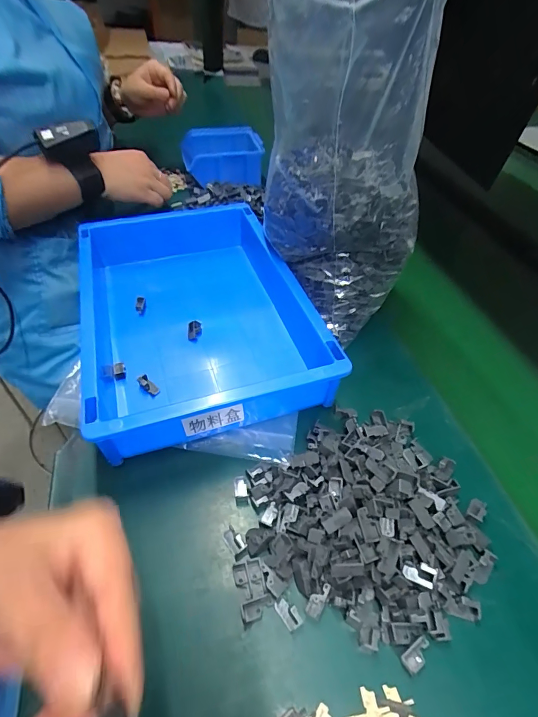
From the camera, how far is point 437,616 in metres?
0.241

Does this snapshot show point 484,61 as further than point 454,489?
Yes

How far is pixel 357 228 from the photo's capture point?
34.8 cm

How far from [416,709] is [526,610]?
102mm

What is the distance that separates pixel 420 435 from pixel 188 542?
21.5 cm

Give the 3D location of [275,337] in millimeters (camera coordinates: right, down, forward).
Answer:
(8, -25, 437)

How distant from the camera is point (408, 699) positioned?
22.3 cm

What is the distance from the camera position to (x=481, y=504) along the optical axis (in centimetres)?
29.8

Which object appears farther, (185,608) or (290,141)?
(290,141)

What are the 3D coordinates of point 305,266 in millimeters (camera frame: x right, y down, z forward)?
(38, -96, 398)

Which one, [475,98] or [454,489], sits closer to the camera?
[454,489]

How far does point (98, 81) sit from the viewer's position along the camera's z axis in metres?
0.665

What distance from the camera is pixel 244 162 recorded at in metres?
0.629

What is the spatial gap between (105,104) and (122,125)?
54 mm

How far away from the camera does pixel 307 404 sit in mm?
348

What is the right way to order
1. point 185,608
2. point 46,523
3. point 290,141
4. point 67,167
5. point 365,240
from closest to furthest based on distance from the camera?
point 46,523
point 185,608
point 365,240
point 290,141
point 67,167

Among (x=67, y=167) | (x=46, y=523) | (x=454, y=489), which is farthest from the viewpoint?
(x=67, y=167)

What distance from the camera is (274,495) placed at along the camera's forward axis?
29.5 centimetres

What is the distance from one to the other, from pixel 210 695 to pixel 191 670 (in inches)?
0.68

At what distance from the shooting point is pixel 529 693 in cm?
22.7

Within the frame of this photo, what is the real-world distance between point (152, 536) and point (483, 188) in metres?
0.713

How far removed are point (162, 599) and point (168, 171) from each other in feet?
2.218

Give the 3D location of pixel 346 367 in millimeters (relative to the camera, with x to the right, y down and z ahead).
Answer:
(62, 7, 306)
